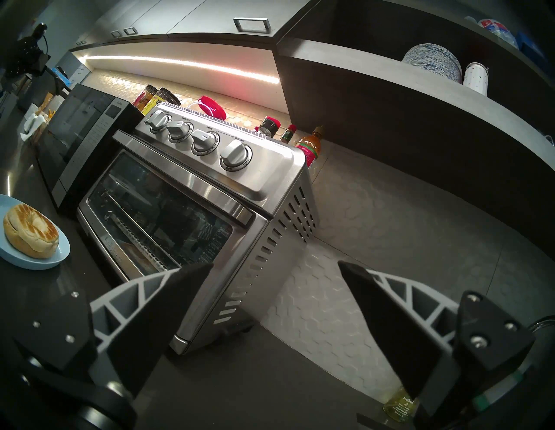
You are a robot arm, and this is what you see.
Query: Could you check if the stainless-steel oven near (192, 209) is closer to the camera than 220 mm?
Result: nope
Query: Can you tell me which is farther away, the spot at pixel (295, 335) or the spot at pixel (189, 317)? Tell me briefly.
Result: The spot at pixel (295, 335).
Query: Estimate, in the real 3D scene, the distance from the stainless-steel oven near (192, 209) to the spot at pixel (268, 6). Tell me briefly.
Result: Estimated: 620 mm.
Query: Could you tell me how far apart the spot at pixel (189, 317) and the spot at pixel (431, 169) really are? Tell me briefly.
Result: Best guess: 664 mm.
Query: Give me the range from the camera to the spot at pixel (431, 169). Tell me briefly.
Result: The spot at pixel (431, 169) sits about 538 mm away.
Query: What depth would a depth sensor at the camera report for the spot at pixel (268, 6)? Tell me briefly.
Result: 505 mm from the camera.
Query: Need depth of the spot at pixel (336, 304) from the camera. Tell me briefly.
Result: Approximately 560 mm.
Query: What is the true 3D distance from the spot at pixel (295, 335) to the spot at pixel (398, 260)? Tell me briefly.
Result: About 352 mm apart.
